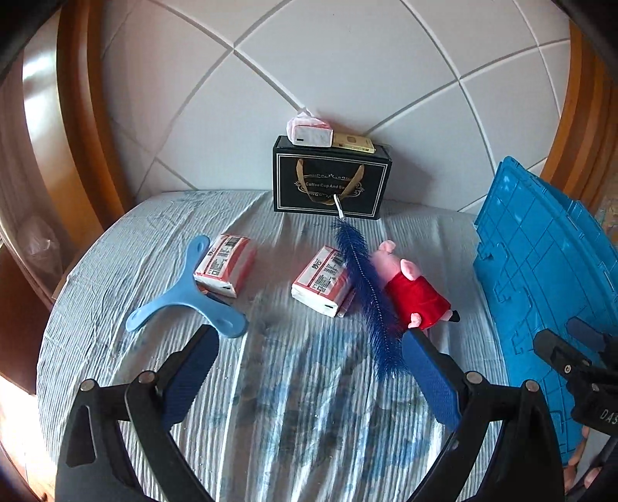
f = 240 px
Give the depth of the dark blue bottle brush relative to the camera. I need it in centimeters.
38.4 cm
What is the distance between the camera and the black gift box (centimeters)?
53.8 cm
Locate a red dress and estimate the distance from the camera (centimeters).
(x=414, y=290), 36.2 cm
